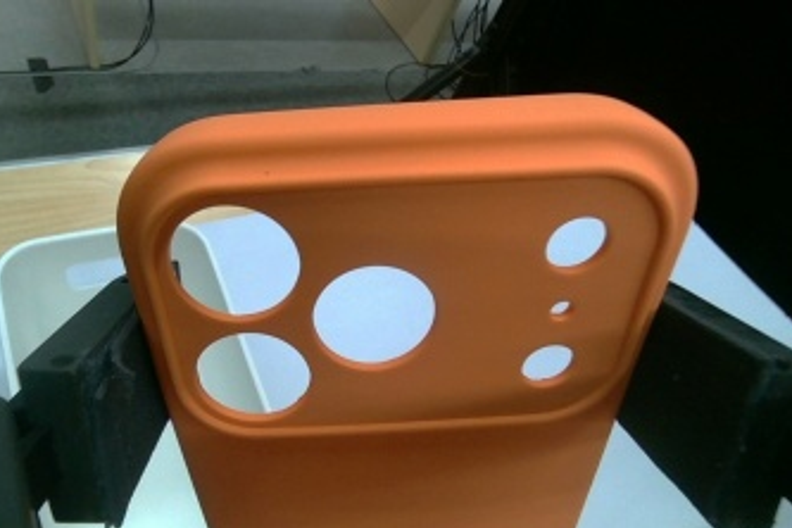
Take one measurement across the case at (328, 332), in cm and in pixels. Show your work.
Real size ≈ 7.6 cm
Edges: (148, 332), (645, 332)
Apparent size = 645 - 148 = 497 px
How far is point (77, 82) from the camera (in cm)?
147.2
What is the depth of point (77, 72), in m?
1.492
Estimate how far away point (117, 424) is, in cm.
7.4
